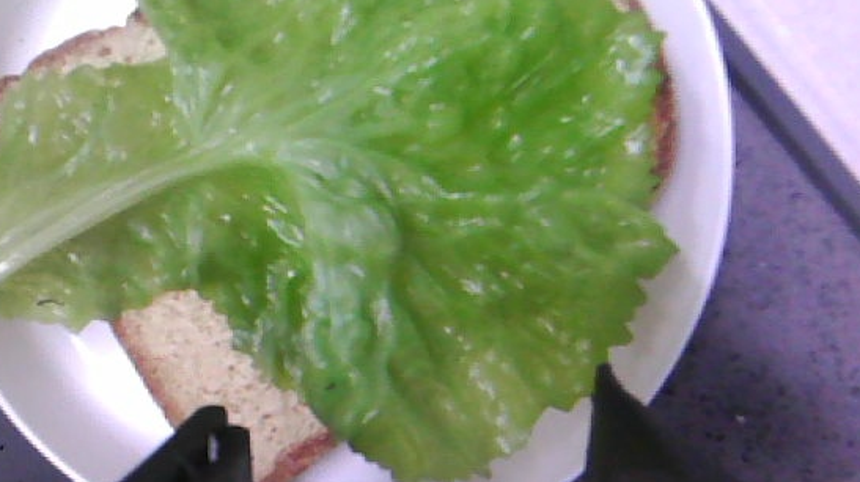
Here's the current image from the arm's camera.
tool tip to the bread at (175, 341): 8.3 cm
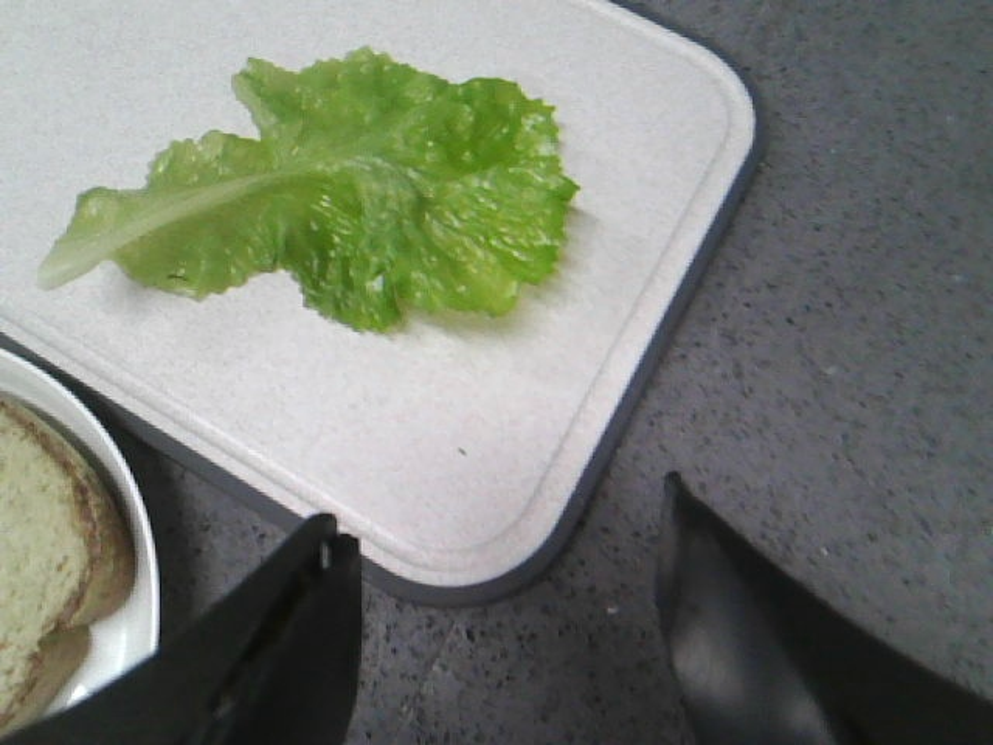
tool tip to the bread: 14.8 cm
